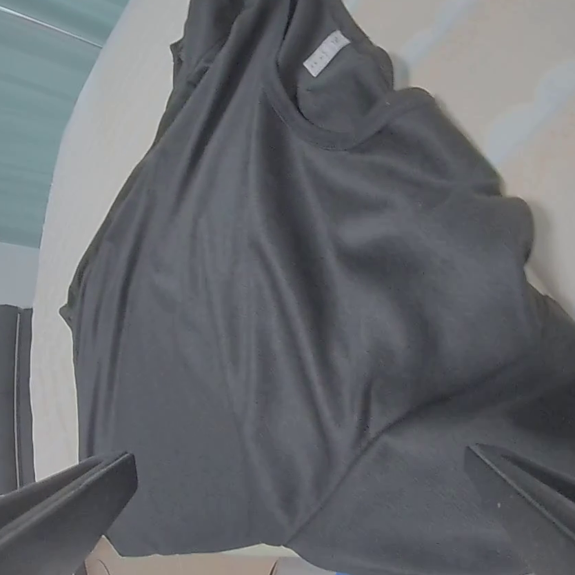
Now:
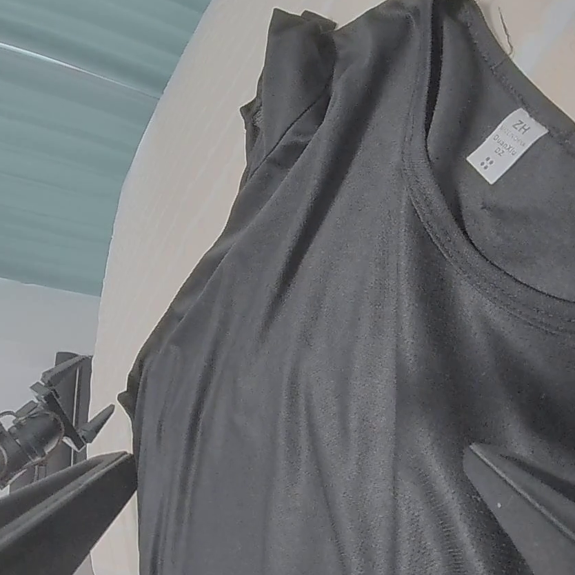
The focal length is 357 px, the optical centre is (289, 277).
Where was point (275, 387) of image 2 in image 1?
[181, 240]
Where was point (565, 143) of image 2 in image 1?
[356, 45]
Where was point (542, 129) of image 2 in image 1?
[347, 41]
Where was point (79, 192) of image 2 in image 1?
[19, 141]
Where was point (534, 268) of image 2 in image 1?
[328, 118]
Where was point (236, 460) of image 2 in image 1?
[153, 310]
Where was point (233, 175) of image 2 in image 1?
[162, 100]
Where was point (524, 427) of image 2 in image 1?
[318, 208]
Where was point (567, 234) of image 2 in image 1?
[346, 95]
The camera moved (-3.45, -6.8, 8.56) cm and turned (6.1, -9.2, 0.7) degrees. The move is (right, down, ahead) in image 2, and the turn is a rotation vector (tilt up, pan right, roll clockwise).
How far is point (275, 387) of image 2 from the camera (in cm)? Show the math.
Same point in image 1: (181, 240)
Lens distortion: small
Without the rotation = (181, 240) rotated by (-6.1, 9.2, -0.7) degrees = (241, 280)
Parallax in y = 280 - 387 = -107 px
Pixels from centre = 280 - 277 = 3 px
Depth = (focal length * move down - pixels from centre * move ahead) / parallax = (357 * (-6.8) - 3 * 8.56) / (-107) = (-2427.6 - 25.68) / (-107) = -2453.28 / (-107) = 22.9 cm
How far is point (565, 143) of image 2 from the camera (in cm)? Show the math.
Same point in image 1: (356, 45)
Lens distortion: too large to triangulate
Estimated depth: about 10.8 cm
